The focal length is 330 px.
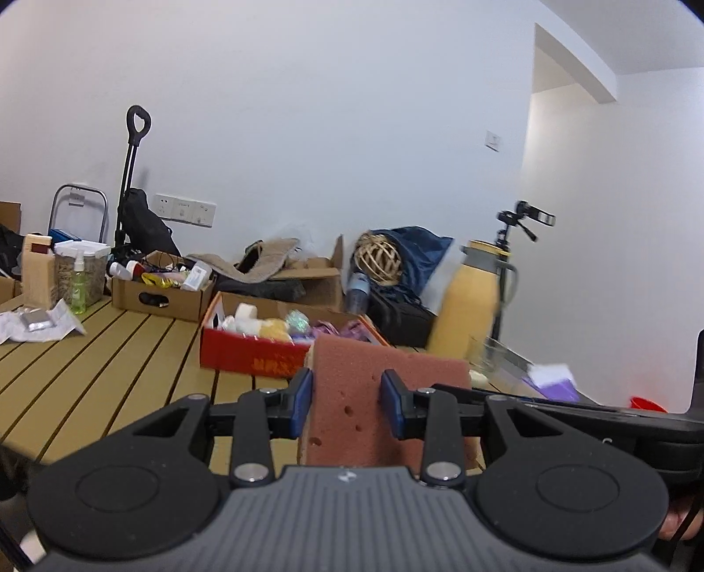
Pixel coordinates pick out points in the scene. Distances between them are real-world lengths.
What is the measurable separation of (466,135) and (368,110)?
1.620 feet

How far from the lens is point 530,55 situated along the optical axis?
4.360 feet

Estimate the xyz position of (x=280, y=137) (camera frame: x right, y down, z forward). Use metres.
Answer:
(-0.266, -0.610, 1.146)

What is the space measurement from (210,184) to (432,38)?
1228 millimetres

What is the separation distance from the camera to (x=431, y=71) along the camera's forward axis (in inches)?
48.21

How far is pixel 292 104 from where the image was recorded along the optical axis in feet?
3.676

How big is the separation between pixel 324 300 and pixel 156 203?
77.5 centimetres

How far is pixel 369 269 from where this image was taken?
121.4 cm

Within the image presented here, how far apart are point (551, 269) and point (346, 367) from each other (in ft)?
8.471

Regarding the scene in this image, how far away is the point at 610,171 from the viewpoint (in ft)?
5.685

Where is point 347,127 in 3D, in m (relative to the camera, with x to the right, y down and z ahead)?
(-0.007, -0.679, 1.205)

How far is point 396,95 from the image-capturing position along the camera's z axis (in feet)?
3.995

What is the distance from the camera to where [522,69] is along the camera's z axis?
1.341 m

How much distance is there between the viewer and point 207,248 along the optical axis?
1.177m

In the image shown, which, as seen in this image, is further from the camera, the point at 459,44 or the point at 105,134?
the point at 459,44

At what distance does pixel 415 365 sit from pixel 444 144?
4.674ft

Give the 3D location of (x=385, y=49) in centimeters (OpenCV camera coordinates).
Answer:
(15.9, -109.0, 114.4)

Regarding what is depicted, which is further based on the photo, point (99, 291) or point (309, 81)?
point (309, 81)

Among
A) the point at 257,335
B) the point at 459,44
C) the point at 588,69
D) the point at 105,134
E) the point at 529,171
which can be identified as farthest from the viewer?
the point at 529,171

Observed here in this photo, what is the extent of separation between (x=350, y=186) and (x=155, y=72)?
97.0cm

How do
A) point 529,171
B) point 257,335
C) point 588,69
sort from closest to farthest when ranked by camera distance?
point 257,335, point 588,69, point 529,171

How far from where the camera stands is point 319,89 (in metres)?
1.132

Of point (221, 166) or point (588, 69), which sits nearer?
point (221, 166)
